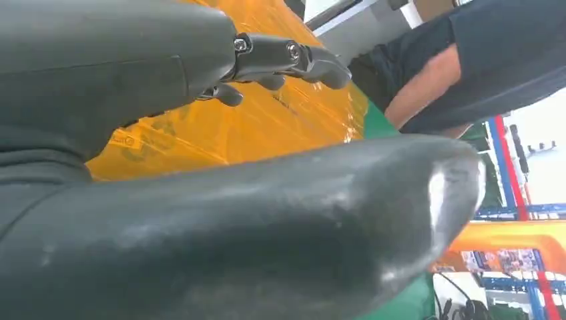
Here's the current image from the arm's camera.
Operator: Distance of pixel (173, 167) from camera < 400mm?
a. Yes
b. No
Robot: a
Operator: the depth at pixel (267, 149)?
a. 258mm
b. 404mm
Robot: a
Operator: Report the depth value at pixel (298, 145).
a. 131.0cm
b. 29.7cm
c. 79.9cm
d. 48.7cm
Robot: b
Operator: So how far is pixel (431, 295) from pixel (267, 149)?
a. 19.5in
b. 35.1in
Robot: a
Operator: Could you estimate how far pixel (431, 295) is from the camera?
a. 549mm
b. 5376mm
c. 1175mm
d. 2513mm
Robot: a
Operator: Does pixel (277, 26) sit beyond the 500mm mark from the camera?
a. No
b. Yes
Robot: a
